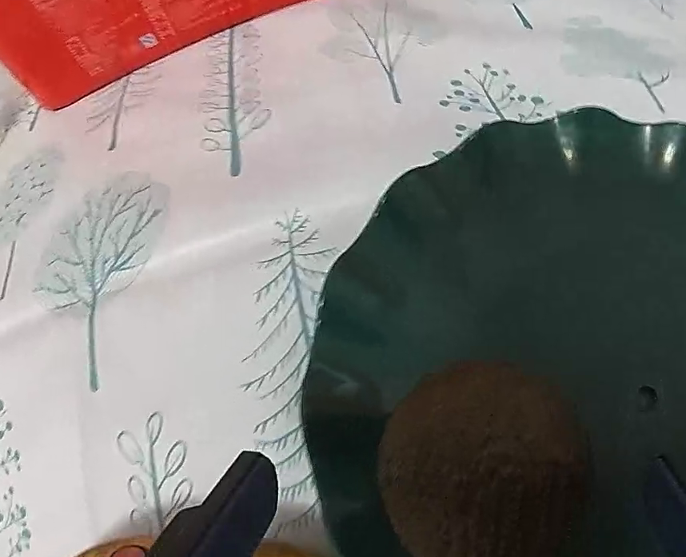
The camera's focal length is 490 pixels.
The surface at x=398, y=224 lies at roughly 0.183m from the camera.
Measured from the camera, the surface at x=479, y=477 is 0.111m away.
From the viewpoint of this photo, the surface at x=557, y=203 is 0.186m away.
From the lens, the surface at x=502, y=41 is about 0.257m away.
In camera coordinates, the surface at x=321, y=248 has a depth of 0.215m.
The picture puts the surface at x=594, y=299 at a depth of 0.169m.
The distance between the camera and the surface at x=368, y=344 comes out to 0.167m.
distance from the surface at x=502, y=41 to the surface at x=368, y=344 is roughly 0.204m
